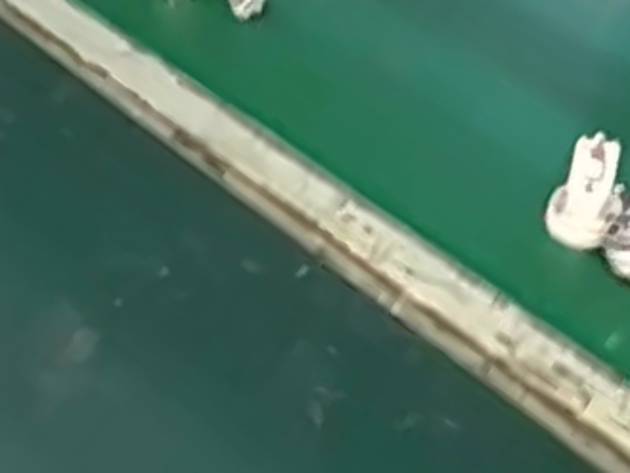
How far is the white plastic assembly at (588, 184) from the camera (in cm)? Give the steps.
Edge pixels: (616, 139), (565, 247)
Physical span ≈ 6.7 cm
Apparent span = √((616 − 565)² + (247 − 139)²) = 119 px
Focal length ≈ 1260 px
Distance from the camera = focal length × physical span ÷ apparent span = 1260 × 6.7 ÷ 119 = 70.9 cm
